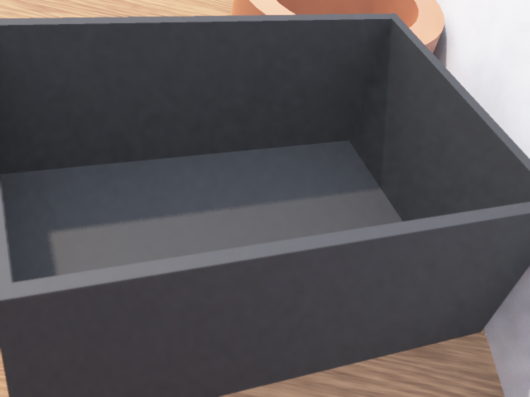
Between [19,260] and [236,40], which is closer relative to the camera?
[19,260]

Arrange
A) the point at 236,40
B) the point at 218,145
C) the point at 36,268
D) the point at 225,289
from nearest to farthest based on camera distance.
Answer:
1. the point at 225,289
2. the point at 36,268
3. the point at 236,40
4. the point at 218,145

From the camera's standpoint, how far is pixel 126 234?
0.233m

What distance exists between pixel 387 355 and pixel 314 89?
0.370ft

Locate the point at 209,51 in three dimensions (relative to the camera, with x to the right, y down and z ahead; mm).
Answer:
(-20, -54, 237)

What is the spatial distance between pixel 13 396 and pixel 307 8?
10.32 inches

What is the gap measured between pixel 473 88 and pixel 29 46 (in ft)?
0.579

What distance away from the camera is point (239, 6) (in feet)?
0.965

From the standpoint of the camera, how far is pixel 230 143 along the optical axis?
0.898ft

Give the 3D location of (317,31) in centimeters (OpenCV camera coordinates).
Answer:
(2.0, -6.4, 24.8)

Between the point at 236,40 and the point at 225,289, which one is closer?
the point at 225,289

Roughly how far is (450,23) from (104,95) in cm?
16.9

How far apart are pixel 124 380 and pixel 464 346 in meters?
0.123

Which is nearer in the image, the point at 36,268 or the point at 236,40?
the point at 36,268

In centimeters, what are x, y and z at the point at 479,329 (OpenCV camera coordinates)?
(7.8, 4.8, 23.3)

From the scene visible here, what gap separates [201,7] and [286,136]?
12.8 cm

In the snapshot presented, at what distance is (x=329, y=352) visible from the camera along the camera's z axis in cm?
20.3

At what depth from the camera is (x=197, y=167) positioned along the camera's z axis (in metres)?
0.266

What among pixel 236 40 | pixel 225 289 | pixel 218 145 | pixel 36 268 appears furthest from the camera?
pixel 218 145

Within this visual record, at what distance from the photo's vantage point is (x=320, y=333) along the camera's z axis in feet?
0.628

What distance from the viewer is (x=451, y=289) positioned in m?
0.201

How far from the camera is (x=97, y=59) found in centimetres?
22.3

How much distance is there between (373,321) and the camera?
0.649ft
